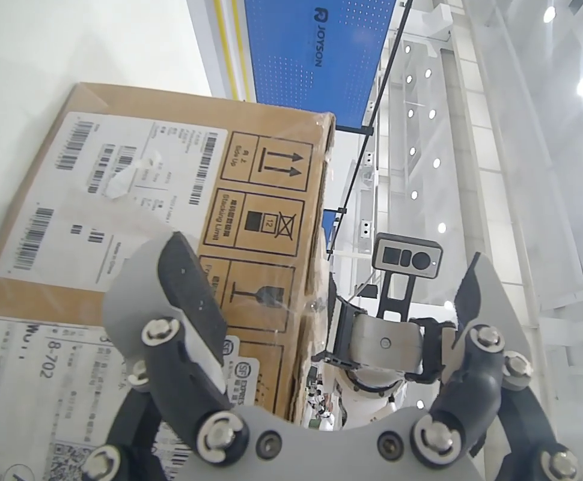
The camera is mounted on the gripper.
What's the depth of the surface at (288, 182) in this frame? Measure in meters.
0.16
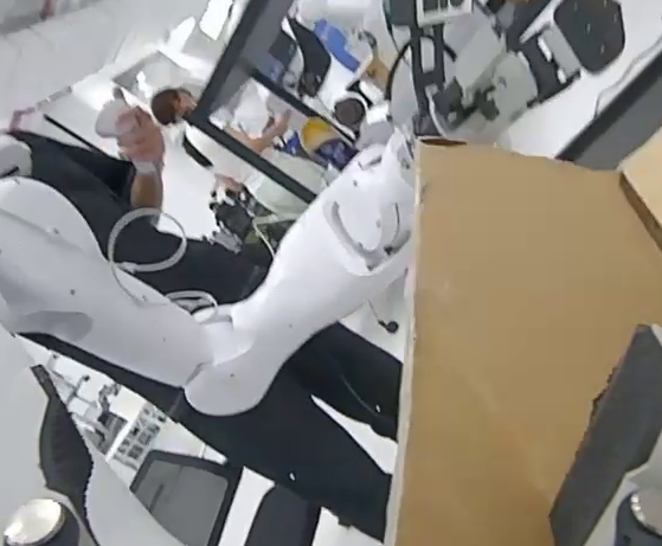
What's the depth of the surface at (246, 355) in this frame? Measure in meters.
0.66
